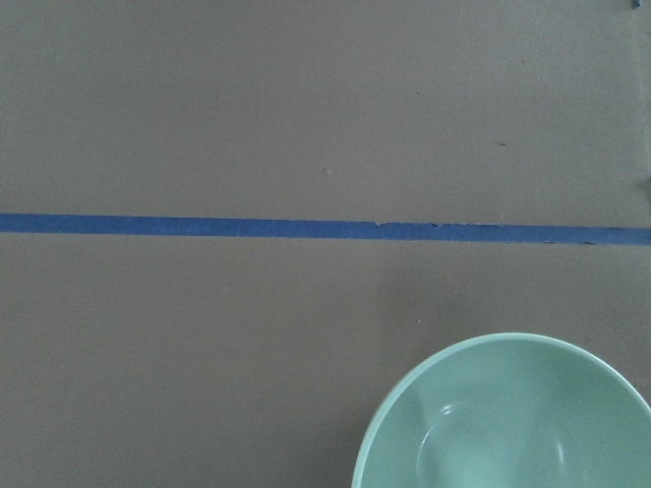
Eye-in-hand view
Estimate, in the real 3D scene, the distance from the point at (519, 144) to the point at (354, 60). [centimetres] Format: JSON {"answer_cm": 11}
What distance separates the point at (189, 264) from the point at (590, 141) in centimetres? Format: JSON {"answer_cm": 24}
Measure how far the point at (420, 299) and the point at (369, 180) are from each other. [centimetres] Format: JSON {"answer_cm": 7}
Determine whether the point at (189, 264) is positioned at a distance of less than 15 cm from the camera. Format: JSON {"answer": false}
From the camera, how far is the point at (519, 144) in centimetres? Format: JSON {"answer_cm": 27}
How far does the camera sit from the point at (10, 93) in centimetres? Format: JSON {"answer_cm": 25}
From the camera, how far is the point at (369, 180) in centimetres? Format: JSON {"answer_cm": 26}
